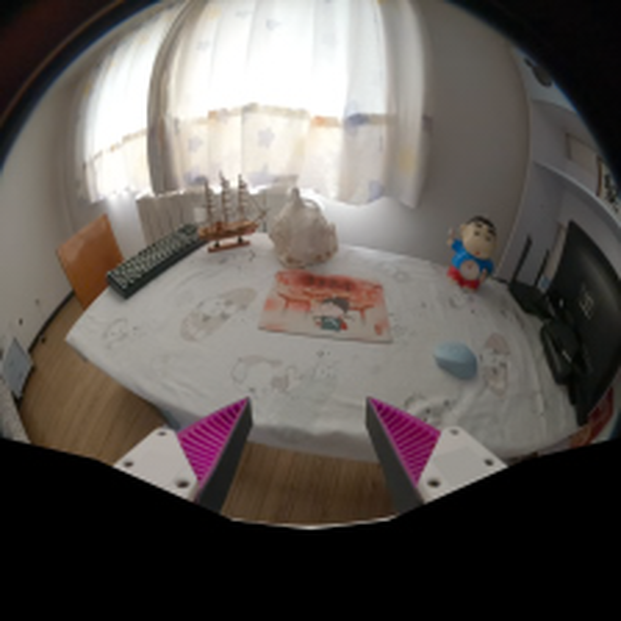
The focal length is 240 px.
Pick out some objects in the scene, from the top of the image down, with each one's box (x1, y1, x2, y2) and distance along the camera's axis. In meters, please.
- wooden model ship: [200, 175, 263, 252], 0.623 m
- cartoon boy figurine: [446, 216, 496, 291], 0.515 m
- black keyboard: [105, 225, 208, 299], 0.498 m
- red illustrated placemat: [258, 269, 391, 341], 0.518 m
- cartoon boy figurine: [313, 297, 349, 333], 0.501 m
- light blue computer mouse: [435, 341, 477, 380], 0.389 m

